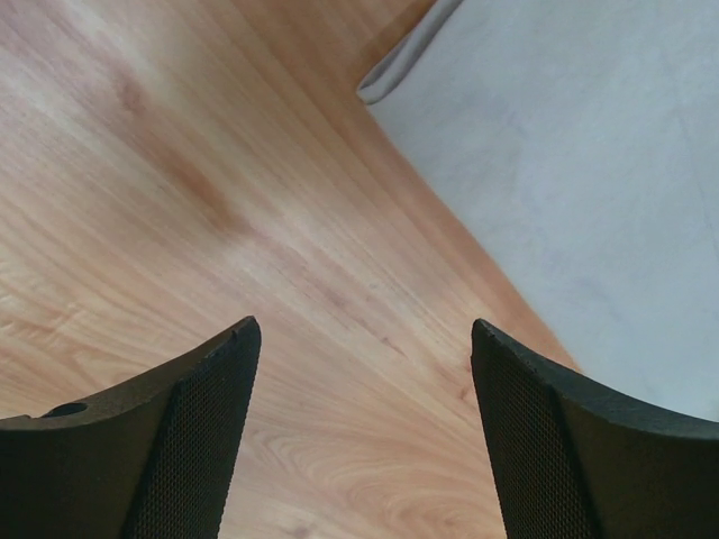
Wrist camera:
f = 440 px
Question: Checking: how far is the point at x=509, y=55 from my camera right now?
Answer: Roughly 166 mm

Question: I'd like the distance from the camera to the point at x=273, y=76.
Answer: Roughly 143 mm

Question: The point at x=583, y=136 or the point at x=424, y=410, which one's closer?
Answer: The point at x=583, y=136

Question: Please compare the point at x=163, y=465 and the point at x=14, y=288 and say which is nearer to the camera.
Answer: The point at x=163, y=465

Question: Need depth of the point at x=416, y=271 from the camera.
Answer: Roughly 203 mm

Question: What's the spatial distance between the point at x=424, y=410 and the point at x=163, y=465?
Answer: Roughly 197 mm

